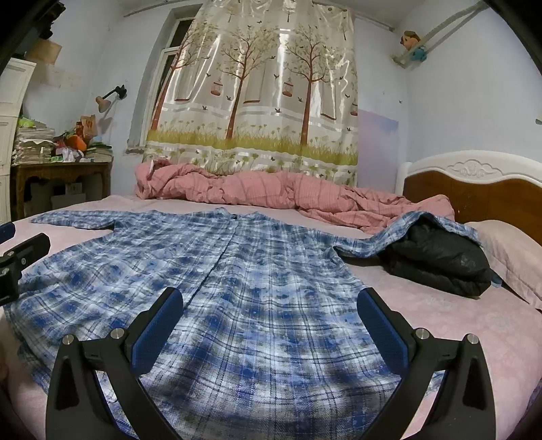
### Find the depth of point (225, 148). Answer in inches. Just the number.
51

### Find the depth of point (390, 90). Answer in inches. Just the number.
48

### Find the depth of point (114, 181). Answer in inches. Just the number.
52

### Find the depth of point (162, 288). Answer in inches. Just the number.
10

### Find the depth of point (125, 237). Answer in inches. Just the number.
16

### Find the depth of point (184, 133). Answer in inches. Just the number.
47

